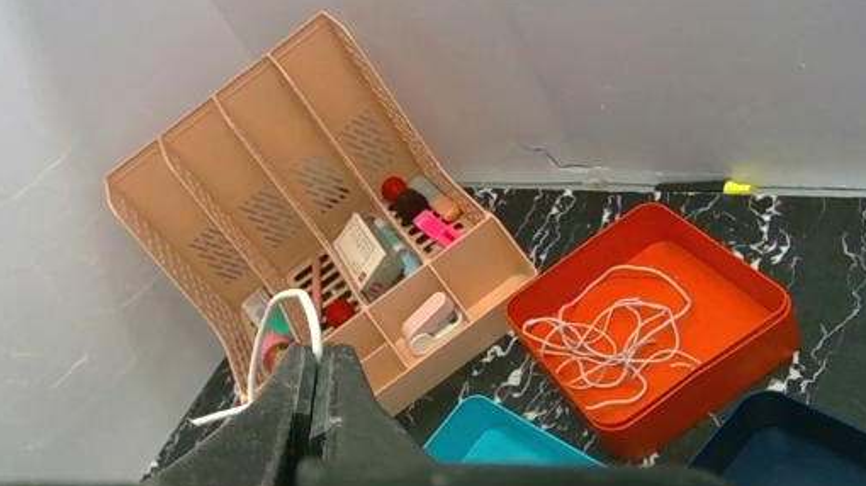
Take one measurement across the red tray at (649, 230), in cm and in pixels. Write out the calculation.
Real size ~ 19.0 cm
Edge pixels: (563, 391), (739, 260)
Size in the image = sqrt((739 - 563)**2 + (391 - 260)**2) = 219 px
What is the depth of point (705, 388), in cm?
58.0
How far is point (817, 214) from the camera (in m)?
0.67
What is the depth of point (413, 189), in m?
0.95
